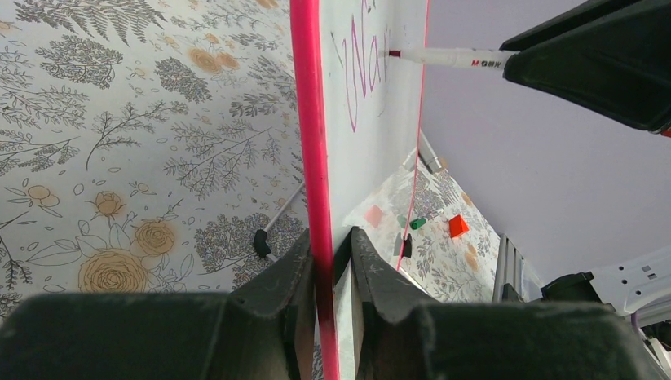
Q: Can you see whether pixel <41, 79> or pixel <144, 320> is farther from the camera? Reply in plain English.
A: That would be pixel <41, 79>.
Q: farther from camera: pixel <263, 40> than pixel <358, 125>? Write 1 for yes and 0 for no.
A: 1
Q: Let me know the depth of pixel <545, 86>. Reply in plain English.
A: 7.2 in or so.
Q: Which one is more in the foreground, pixel <347, 25> or pixel <222, 60>? Reply in plain English.
A: Pixel <347, 25>, I think.
